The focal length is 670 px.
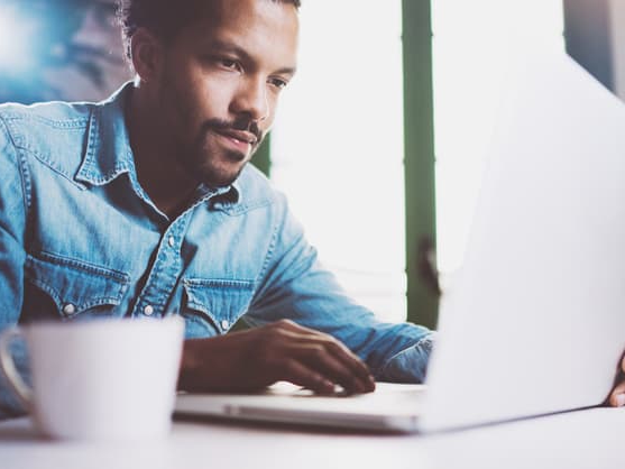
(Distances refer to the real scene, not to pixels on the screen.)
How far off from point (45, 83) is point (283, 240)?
1.55 m

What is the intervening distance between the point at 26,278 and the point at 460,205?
183cm

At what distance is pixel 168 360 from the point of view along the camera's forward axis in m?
0.45

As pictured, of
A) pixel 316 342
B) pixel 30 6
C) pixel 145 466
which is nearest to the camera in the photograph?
pixel 145 466

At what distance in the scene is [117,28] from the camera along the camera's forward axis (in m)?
2.54

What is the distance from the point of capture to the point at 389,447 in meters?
0.42

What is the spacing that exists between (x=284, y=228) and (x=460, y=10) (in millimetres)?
1729

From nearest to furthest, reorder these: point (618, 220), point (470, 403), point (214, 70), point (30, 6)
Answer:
point (470, 403), point (618, 220), point (214, 70), point (30, 6)

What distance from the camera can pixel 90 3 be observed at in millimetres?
2529

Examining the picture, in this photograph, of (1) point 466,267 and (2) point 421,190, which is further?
(2) point 421,190

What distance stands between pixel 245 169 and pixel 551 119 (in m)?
1.01

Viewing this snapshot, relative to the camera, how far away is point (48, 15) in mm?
2519

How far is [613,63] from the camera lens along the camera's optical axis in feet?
8.36

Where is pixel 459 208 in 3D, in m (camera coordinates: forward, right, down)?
(2.56, 0.56, -0.10)

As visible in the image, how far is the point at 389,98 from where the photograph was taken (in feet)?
8.56

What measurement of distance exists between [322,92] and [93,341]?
234 cm

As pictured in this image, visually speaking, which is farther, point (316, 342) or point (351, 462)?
point (316, 342)

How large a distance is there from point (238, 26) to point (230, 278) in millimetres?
471

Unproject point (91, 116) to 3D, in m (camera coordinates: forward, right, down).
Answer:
(1.17, -0.38, -0.20)

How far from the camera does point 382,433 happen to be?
1.50 ft

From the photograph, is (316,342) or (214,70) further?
(214,70)

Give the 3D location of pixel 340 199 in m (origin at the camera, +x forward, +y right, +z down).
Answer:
(2.65, 0.11, -0.14)

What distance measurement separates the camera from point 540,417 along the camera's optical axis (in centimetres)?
55
